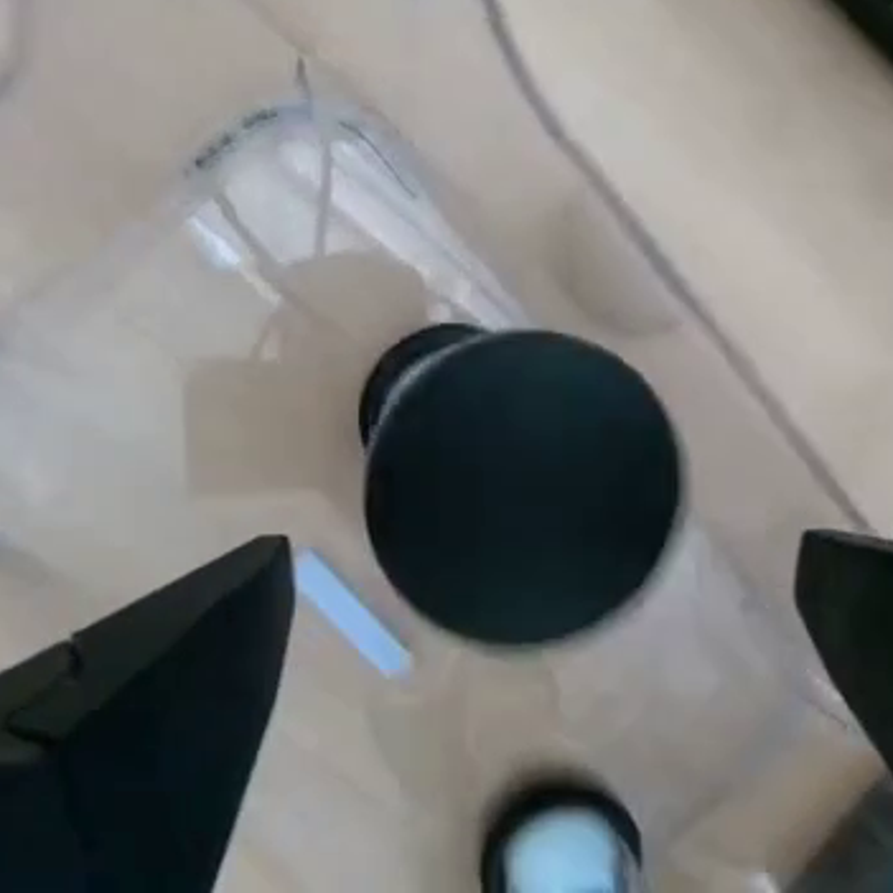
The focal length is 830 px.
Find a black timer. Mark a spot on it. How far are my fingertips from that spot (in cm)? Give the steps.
Where the fingertips would meet: at (557, 574), depth ≈ 10.9 cm
Black timer: at (525, 489), depth ≈ 11.7 cm
Forward = object depth − fingertip depth = 11.7 − 10.9 = 0.8 cm
Right of the fingertips ≈ -0.4 cm
Down from the fingertips ≈ -1.1 cm
Distance = √(forward² + right² + down²) = √(0.8² + (-0.4)² + (-1.1)²) = 1.4 cm
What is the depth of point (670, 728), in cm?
23.8
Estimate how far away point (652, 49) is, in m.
0.211
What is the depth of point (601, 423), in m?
0.117
